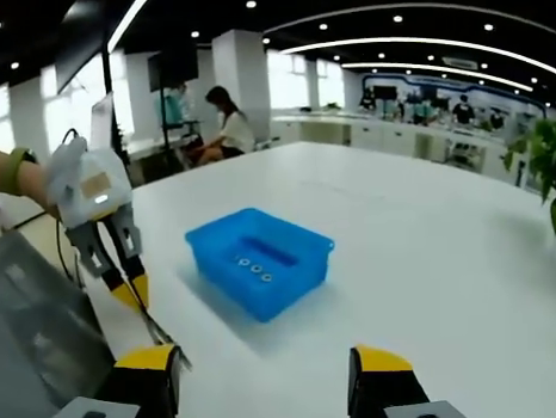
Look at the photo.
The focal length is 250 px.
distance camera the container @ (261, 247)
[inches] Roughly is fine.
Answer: 15 in
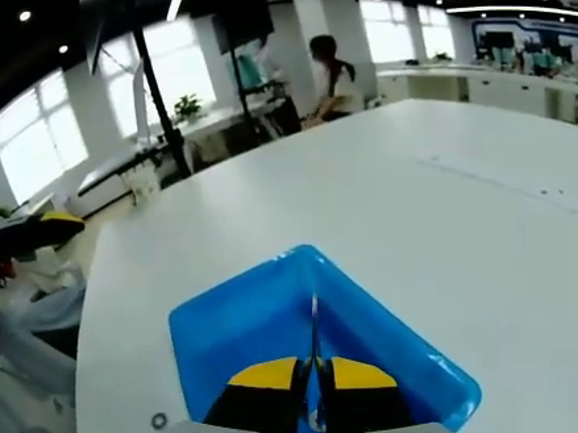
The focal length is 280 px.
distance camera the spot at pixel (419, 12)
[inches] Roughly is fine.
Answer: 175 in
